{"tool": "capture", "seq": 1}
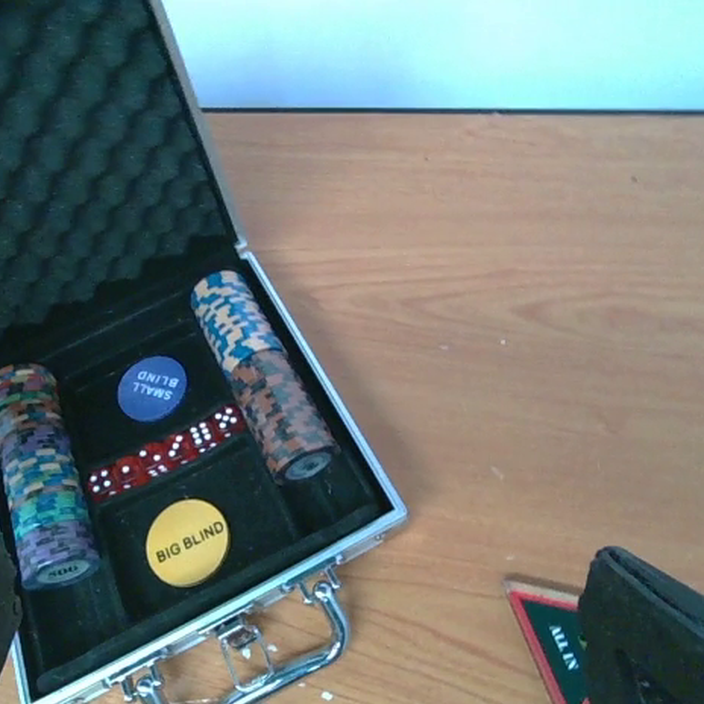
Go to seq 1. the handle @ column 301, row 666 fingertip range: 9 inches
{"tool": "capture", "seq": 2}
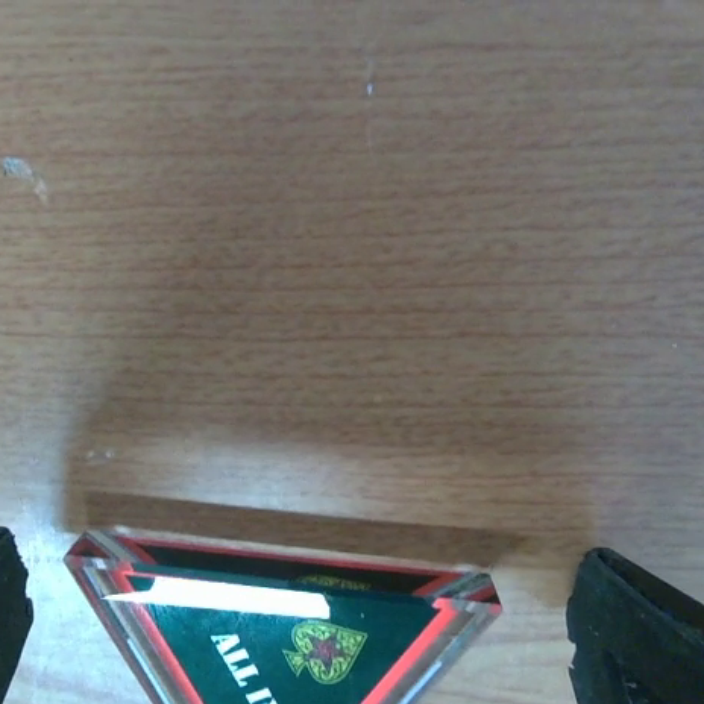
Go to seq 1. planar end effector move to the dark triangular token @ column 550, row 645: 5 inches right / 7 inches down
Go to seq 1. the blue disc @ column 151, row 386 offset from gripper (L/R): 4 inches left
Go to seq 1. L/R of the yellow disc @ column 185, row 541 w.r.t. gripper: left
